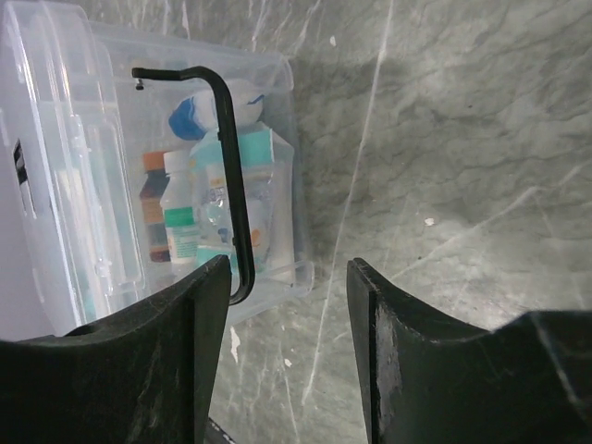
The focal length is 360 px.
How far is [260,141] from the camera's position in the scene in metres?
0.22

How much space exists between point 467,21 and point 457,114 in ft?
0.12

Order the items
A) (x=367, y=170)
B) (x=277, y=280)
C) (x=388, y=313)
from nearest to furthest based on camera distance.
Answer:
1. (x=388, y=313)
2. (x=367, y=170)
3. (x=277, y=280)

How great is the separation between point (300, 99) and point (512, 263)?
5.73 inches

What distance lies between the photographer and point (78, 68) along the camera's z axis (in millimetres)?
138

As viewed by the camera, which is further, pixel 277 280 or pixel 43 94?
pixel 277 280

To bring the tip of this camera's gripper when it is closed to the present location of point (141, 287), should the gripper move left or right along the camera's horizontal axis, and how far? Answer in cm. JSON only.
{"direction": "left", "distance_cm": 6.3}

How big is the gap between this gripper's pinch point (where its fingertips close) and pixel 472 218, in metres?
0.08

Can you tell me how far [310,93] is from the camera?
0.699 ft

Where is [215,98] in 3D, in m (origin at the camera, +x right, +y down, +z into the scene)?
(-0.038, -0.052, 0.157)

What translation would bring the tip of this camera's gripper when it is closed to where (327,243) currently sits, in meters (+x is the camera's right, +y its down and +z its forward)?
(0.018, -0.002, 0.075)

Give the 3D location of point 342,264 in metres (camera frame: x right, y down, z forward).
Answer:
(0.024, 0.027, 0.217)

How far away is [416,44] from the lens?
6.28 inches

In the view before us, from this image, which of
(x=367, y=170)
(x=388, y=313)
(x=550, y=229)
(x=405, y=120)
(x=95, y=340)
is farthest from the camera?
(x=367, y=170)

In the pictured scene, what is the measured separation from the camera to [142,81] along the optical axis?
155mm

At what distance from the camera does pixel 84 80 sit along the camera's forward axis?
0.14 meters

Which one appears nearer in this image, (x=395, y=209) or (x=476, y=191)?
(x=476, y=191)

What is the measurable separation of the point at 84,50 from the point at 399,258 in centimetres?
16.6

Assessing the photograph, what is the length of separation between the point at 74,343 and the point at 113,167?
0.09 m

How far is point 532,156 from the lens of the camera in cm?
13.4

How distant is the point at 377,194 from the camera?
0.19 meters

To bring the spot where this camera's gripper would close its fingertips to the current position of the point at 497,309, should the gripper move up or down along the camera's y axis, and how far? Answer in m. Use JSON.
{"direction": "down", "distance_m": 0.021}

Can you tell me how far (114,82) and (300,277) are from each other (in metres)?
0.16

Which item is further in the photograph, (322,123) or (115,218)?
(322,123)

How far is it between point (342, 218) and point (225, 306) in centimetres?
9.3

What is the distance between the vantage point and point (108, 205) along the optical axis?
13.9cm

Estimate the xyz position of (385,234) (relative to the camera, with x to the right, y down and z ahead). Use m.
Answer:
(0.043, 0.008, 0.190)
